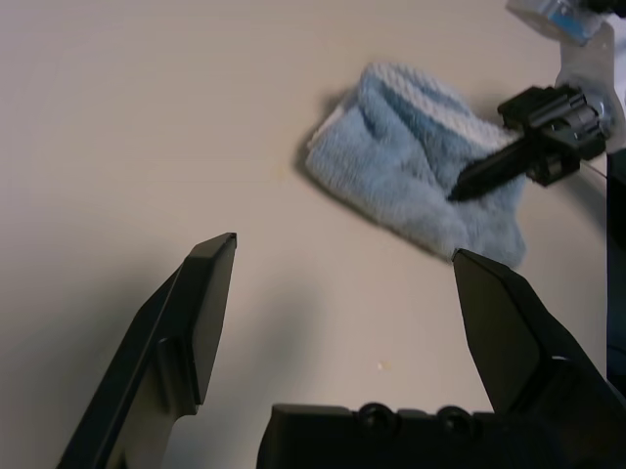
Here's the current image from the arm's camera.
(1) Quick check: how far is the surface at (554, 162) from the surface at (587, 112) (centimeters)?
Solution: roughly 3.7 cm
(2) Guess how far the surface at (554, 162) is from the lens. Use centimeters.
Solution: roughly 26.8 cm
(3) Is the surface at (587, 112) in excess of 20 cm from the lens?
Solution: yes
